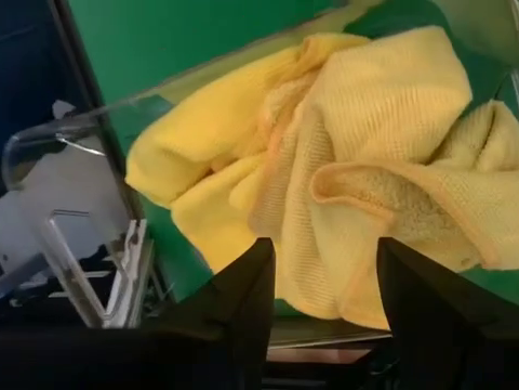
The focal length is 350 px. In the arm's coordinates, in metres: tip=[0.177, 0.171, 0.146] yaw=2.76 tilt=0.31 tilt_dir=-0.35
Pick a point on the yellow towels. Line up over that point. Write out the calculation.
Yellow towels: at (384, 152)
Going straight down, the gripper lands at: (348, 210)
Gap right in the picture: about 0.012 m
Gap up in the picture: about 0.024 m
Picture right, in the arm's axes = (cos(yaw), sin(yaw)) = (cos(2.76), sin(2.76)) = (-0.928, 0.372)
Picture up, in the arm's axes = (-sin(yaw), cos(yaw)) = (-0.372, -0.928)
Move = gap right * picture right + gap up * picture up = 0.012 * (-0.928, 0.372) + 0.024 * (-0.372, -0.928) = (-0.020, -0.018) m
Goal = tip + move = (0.177, 0.171) + (-0.020, -0.018) = (0.157, 0.153) m
Distance to move = sqrt((-0.020)^2 + (-0.018)^2) = 0.027 m
Lined up before the move (within 0.02 m)? 0.027 >= 0.02, so no
